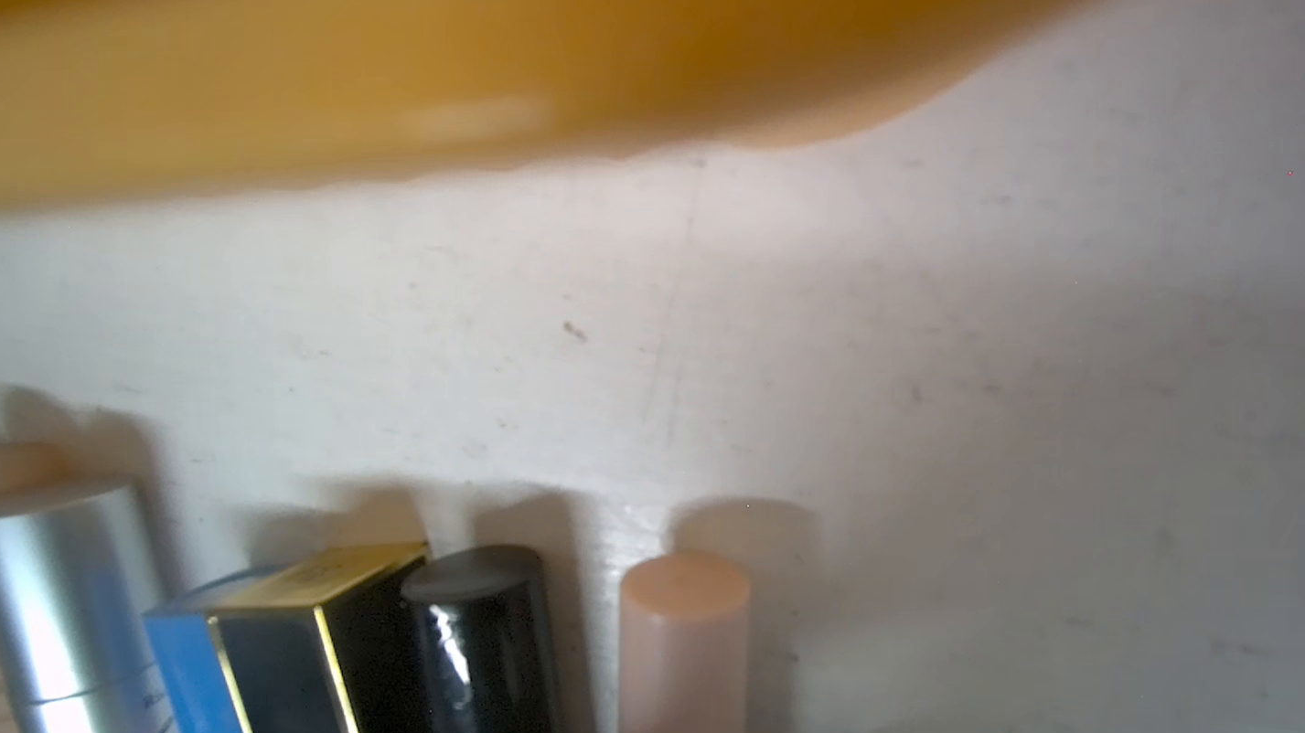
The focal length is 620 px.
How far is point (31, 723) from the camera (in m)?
0.11
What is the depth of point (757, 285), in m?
0.08
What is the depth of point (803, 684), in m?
0.10
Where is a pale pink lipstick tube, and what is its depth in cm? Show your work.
Position in the image: (685, 592)
Edge pixels: (619, 713), (744, 714)
Size in pixels = √((744 - 619)² + (714 - 713)²) = 125 px
Real size ≈ 1.7 cm
Depth = focal length × real size / size in pixels = 620 × 1.7 / 125 = 8.4 cm
